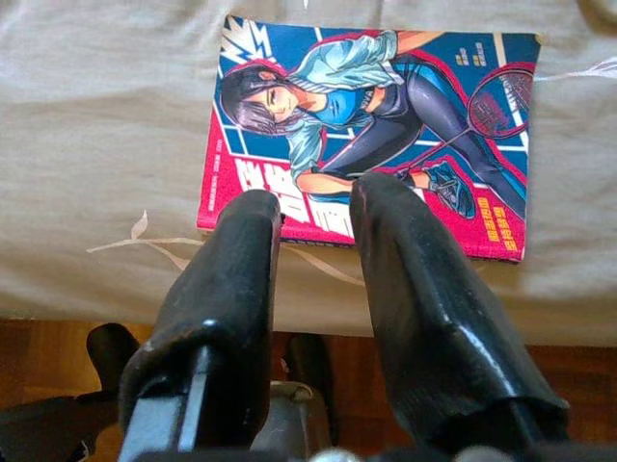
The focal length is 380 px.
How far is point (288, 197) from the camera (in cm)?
24.7
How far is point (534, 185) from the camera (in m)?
0.245
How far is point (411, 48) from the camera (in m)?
0.251
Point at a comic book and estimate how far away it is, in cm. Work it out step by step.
Location: (320, 106)
Edge pixels: (210, 124), (529, 147)
Span in pixels = √((529 - 210)² + (147 - 124)²) = 320 px
Actual span ≈ 20.7 cm
Distance from the camera = focal length × actual span / span in pixels = 380 × 20.7 / 320 = 24.6 cm
